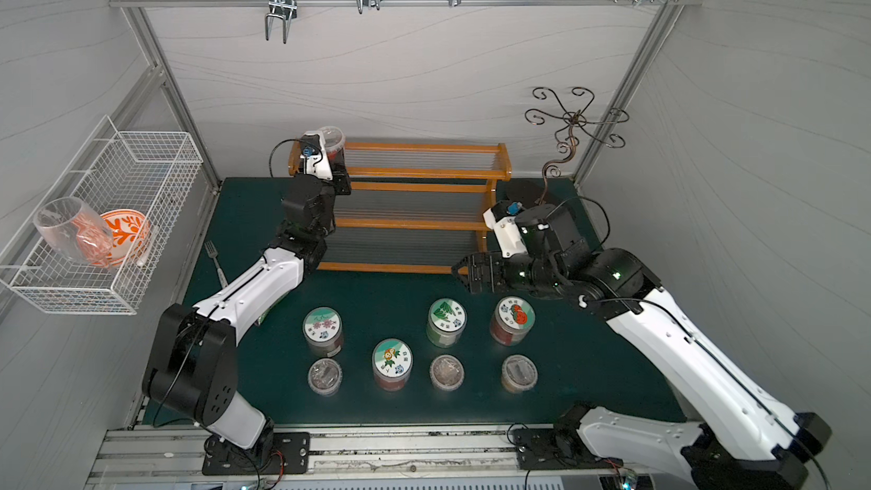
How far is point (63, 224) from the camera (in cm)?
48.9
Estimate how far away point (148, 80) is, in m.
0.898
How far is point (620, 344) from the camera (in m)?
0.470
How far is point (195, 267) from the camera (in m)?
1.039
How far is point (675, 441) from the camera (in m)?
0.502
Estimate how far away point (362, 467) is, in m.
0.740
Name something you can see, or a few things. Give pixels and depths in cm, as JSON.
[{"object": "white wire basket", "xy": [90, 245], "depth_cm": 56.7}, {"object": "clear glass cup", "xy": [67, 224], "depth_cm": 48.8}, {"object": "metal scroll hook stand", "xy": [576, 122], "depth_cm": 93.0}, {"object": "orange patterned bowl", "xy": [131, 229], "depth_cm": 69.2}]
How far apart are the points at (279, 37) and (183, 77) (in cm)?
39.6
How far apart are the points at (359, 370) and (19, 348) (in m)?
0.565
